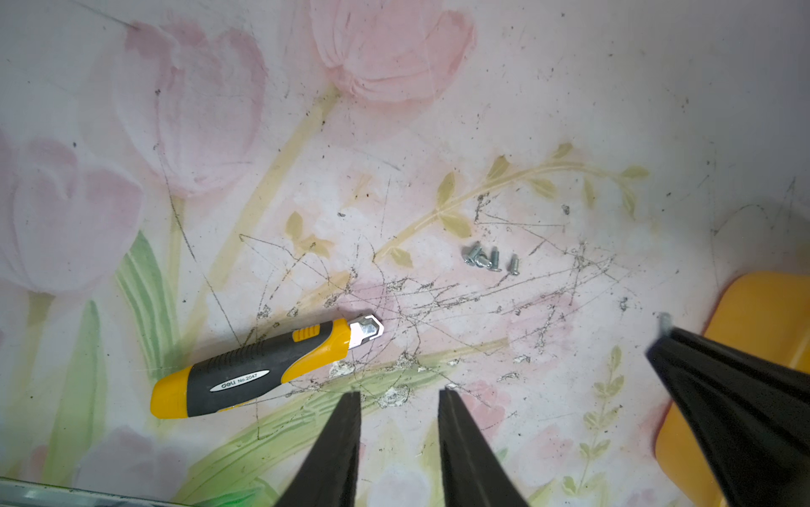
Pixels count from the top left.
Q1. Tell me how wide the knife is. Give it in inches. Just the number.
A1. 1.3

